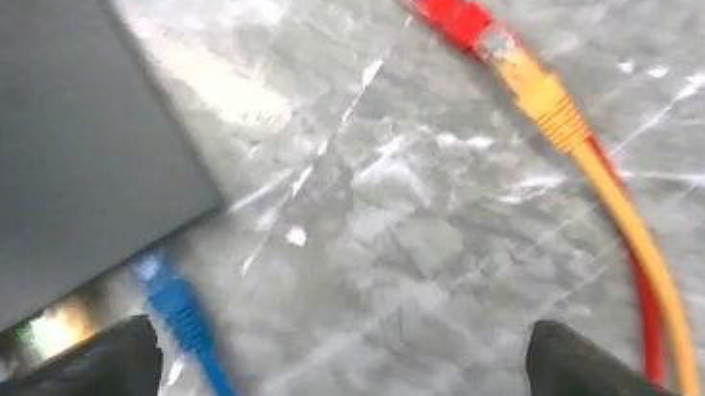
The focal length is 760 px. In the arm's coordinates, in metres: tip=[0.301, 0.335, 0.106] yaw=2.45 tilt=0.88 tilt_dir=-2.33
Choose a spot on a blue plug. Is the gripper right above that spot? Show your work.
Blue plug: at (171, 302)
Where the gripper would land: (331, 302)
Error right in the picture: about -0.047 m
Error up in the picture: about 0.002 m
Picture right, in the arm's axes = (cos(yaw), sin(yaw)) = (cos(2.45), sin(2.45)) = (-0.770, 0.638)
Picture up, in the arm's axes = (-sin(yaw), cos(yaw)) = (-0.638, -0.770)
Move = error right * picture right + error up * picture up = -0.047 * (-0.770, 0.638) + 0.002 * (-0.638, -0.770) = (0.035, -0.032) m
Target = tip + move = (0.301, 0.335) + (0.035, -0.032) = (0.336, 0.303) m
Length of the move = sqrt(0.035^2 + (-0.032)^2) = 0.047 m
Lined up (within 0.02 m)? 0.047 >= 0.02, so no
